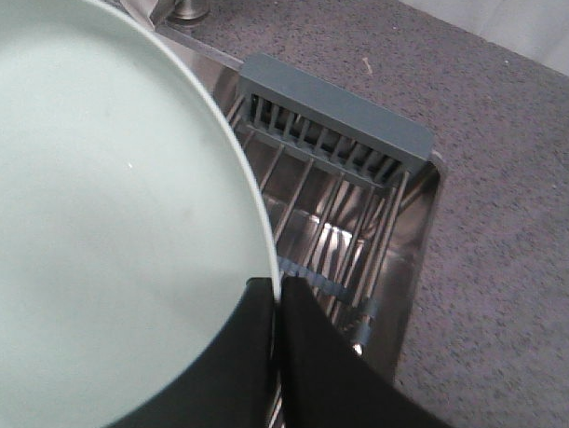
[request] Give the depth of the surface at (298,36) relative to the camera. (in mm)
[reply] The depth is 457 mm.
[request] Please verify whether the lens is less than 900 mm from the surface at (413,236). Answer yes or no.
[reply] Yes.
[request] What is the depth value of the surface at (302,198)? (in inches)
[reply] 18.5 in, roughly.
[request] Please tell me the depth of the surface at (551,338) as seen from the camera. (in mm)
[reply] Somewhere near 368 mm.
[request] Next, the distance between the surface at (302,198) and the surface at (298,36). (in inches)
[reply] Close to 6.4 in.
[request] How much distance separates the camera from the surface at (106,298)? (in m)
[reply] Around 0.163 m.
